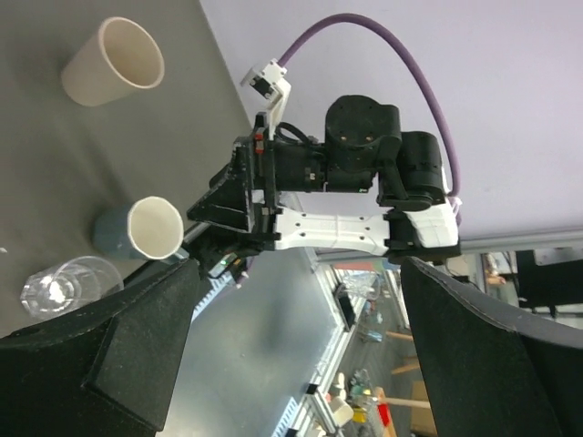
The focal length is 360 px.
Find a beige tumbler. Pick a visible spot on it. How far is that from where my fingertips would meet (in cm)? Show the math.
Where the fingertips would meet: at (298, 264), depth: about 14.9 cm
Beige tumbler: at (126, 64), depth: about 49.8 cm
Forward = object depth - fingertip depth = 49.8 - 14.9 = 34.9 cm
Right of the fingertips: about -24.1 cm
Down from the fingertips: about -23.8 cm
Straight-line distance = sqrt(forward^2 + right^2 + down^2) = sqrt(34.9^2 + (-24.1)^2 + (-23.8)^2) = 48.6 cm
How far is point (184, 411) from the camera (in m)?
0.58
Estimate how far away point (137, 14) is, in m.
0.61
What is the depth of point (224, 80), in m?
0.79
